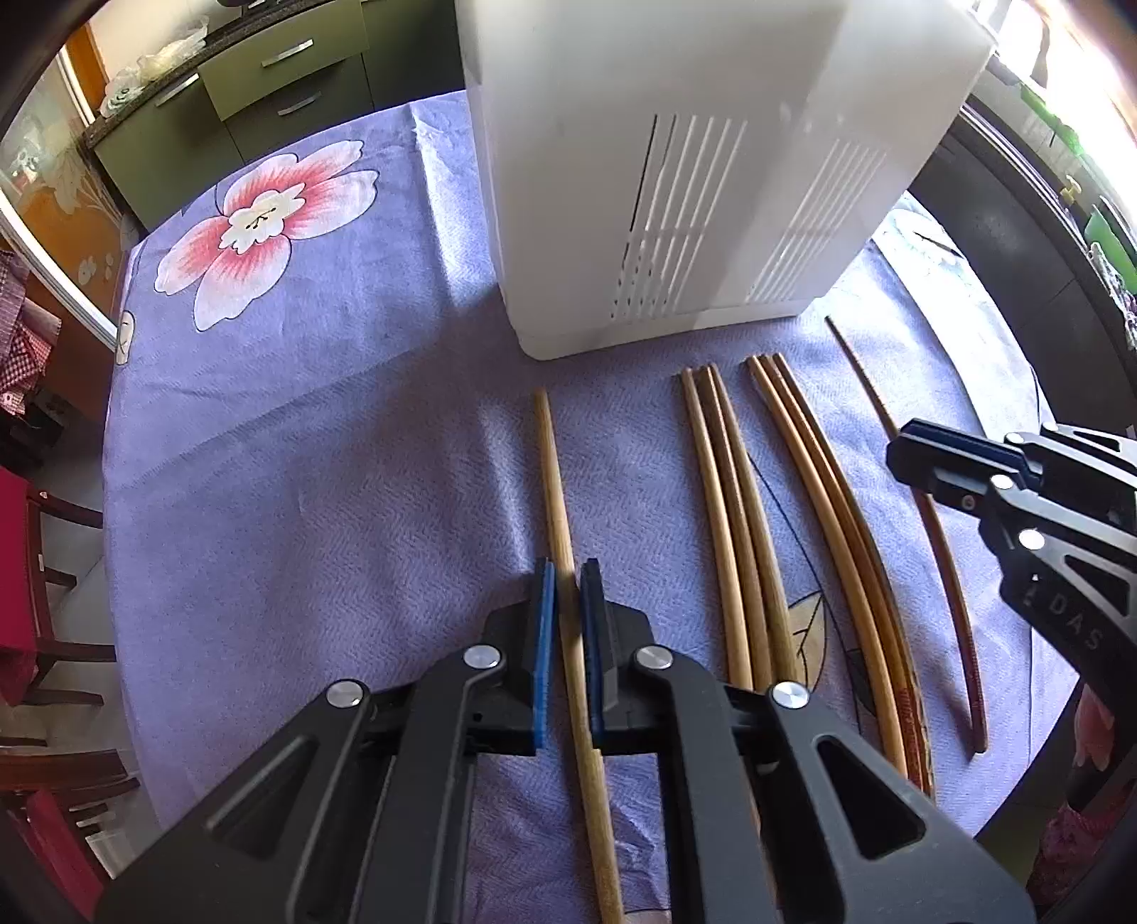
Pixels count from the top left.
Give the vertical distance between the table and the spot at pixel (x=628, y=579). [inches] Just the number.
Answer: 0.0
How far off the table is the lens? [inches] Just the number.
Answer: 5.3
